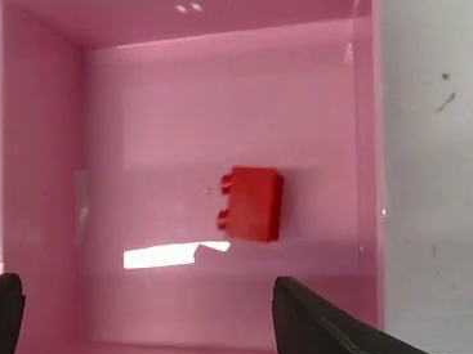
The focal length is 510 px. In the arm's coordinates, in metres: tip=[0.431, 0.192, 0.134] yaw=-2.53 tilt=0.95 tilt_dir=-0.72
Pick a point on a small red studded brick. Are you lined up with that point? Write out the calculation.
Small red studded brick: at (253, 204)
Spot straight below the gripper: (225, 270)
Gap right in the image ≈ 0.020 m
Gap up in the image ≈ 0.030 m
Image right, in the arm's axes = (cos(yaw), sin(yaw)) = (cos(-2.53), sin(-2.53)) = (-0.819, -0.574)
Image up, in the arm's axes = (-sin(yaw), cos(yaw)) = (0.574, -0.819)
Move = gap right × image right + gap up × image up = 0.020 × (-0.819, -0.574) + 0.030 × (0.574, -0.819) = (0.001, -0.036) m
New position = tip + move = (0.431, 0.192) + (0.001, -0.036) = (0.432, 0.156) m
Length of the move = √(0.001² + (-0.036)²) = 0.036 m
Lined up (within 0.02 m)? 0.036 ≥ 0.02, so no
